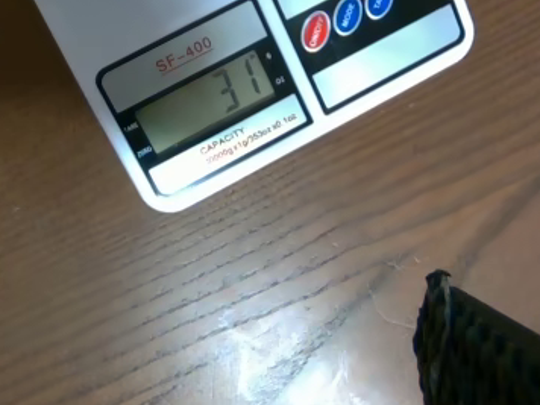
the scale near (229, 62) horizontal side vs hand: Right.
forward distance from the gripper tips along the approach axis to the scale near (229, 62): 11.2 centimetres.
Up or down in image to aim the gripper at the scale near (229, 62): Up.
